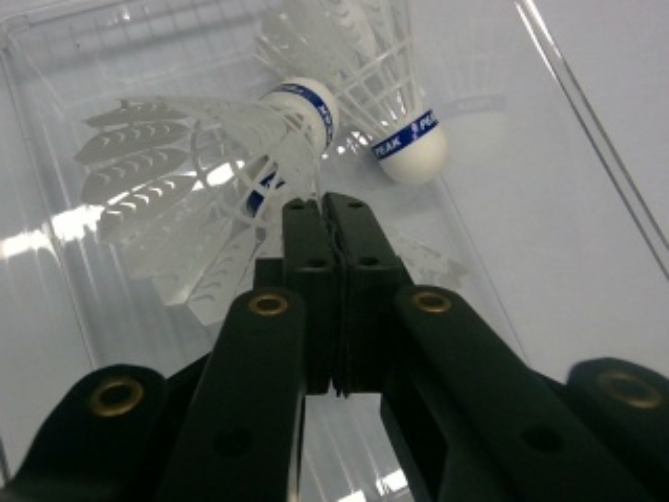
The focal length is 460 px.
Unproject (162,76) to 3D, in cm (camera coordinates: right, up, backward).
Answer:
(-7.2, 7.3, -18.2)

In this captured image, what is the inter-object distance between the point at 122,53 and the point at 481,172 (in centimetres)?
16.0

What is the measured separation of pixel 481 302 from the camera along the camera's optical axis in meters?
0.187

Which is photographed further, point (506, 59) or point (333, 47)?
point (506, 59)

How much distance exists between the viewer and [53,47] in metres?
0.176

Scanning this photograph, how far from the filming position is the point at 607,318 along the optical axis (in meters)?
0.197

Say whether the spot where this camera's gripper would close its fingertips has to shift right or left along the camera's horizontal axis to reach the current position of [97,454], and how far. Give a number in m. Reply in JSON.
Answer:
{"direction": "left", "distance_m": 0.021}

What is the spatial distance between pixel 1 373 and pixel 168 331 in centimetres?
5.8

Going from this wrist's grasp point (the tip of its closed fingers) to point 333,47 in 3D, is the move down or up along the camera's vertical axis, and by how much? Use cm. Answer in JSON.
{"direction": "up", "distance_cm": 6.1}

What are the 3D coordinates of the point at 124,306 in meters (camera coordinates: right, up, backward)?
(-0.077, -0.020, -0.159)

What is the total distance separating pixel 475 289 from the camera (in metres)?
0.188

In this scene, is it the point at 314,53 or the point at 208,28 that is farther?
the point at 208,28

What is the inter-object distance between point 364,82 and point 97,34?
0.118 m

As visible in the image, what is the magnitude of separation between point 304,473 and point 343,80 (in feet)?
0.446

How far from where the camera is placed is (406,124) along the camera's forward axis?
162mm

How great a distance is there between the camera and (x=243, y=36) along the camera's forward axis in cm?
19.4

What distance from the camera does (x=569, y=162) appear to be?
0.694ft

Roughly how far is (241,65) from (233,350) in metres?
0.158

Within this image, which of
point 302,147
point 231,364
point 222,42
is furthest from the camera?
point 222,42

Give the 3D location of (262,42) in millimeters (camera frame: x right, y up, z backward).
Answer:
(-25, 73, -156)

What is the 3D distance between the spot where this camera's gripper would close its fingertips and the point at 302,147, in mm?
42

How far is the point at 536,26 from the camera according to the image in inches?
8.92

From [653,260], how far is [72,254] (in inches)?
9.40

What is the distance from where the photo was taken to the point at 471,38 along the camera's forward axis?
8.56 inches

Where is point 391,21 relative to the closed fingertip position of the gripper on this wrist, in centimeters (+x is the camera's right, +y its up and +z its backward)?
(2.4, 7.0, -4.2)

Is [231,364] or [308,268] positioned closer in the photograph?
[231,364]

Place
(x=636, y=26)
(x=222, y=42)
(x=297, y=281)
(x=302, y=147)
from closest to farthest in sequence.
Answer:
(x=297, y=281) → (x=302, y=147) → (x=222, y=42) → (x=636, y=26)
